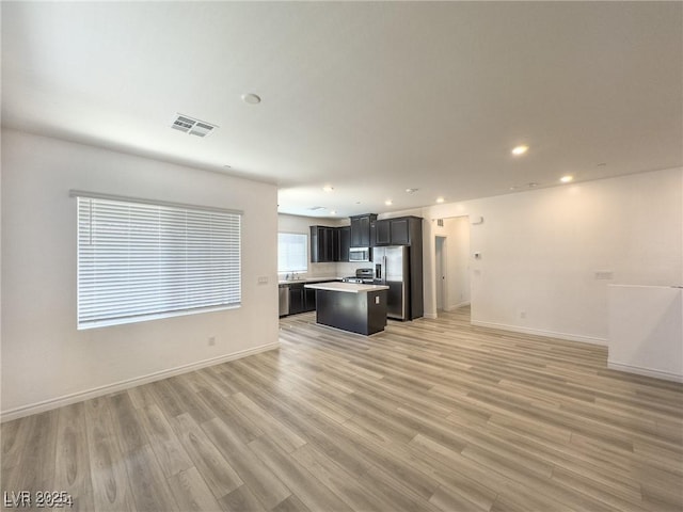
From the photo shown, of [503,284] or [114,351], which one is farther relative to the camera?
[503,284]

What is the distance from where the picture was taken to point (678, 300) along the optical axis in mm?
3168

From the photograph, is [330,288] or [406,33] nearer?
[406,33]

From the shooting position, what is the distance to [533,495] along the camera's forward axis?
165 centimetres

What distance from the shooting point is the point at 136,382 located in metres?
3.14

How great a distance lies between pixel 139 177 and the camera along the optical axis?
3.22m

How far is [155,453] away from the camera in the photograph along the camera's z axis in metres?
2.04

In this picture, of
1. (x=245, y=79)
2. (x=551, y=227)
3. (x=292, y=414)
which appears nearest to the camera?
(x=245, y=79)

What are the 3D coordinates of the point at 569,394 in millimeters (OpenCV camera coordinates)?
(2422, 1469, 2869)

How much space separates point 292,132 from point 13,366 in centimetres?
343

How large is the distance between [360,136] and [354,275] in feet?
19.2

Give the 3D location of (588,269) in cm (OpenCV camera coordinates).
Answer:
(419, 23, 457)

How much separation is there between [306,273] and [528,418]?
6330mm

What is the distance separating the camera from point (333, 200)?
18.8ft

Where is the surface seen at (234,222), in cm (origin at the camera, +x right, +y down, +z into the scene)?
(-162, -51, 407)

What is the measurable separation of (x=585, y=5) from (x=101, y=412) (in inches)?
183

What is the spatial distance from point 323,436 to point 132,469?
4.45 ft

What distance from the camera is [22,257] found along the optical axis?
257 cm

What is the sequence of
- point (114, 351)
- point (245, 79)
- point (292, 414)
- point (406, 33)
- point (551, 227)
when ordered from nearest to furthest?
1. point (406, 33)
2. point (245, 79)
3. point (292, 414)
4. point (114, 351)
5. point (551, 227)

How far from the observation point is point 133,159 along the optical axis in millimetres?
3195

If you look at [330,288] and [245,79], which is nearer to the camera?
[245,79]

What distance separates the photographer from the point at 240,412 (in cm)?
259

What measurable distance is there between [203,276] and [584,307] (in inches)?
243
